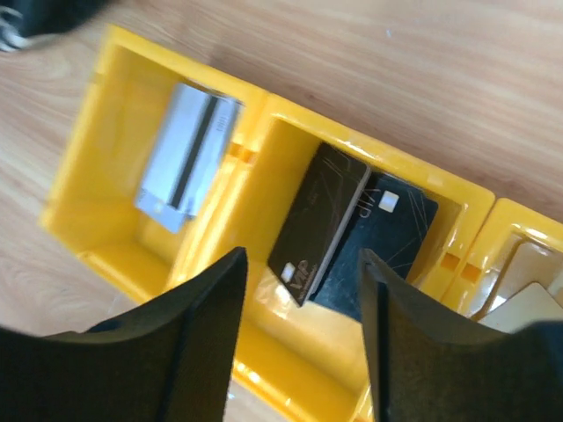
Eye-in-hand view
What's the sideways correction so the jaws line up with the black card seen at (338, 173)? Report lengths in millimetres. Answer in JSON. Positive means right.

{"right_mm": 18}

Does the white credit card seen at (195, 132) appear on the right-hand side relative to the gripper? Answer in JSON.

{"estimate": false}

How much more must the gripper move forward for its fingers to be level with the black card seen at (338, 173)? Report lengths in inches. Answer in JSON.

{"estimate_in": 3.2}

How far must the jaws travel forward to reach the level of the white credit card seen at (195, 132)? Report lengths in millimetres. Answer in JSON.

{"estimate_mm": 133}

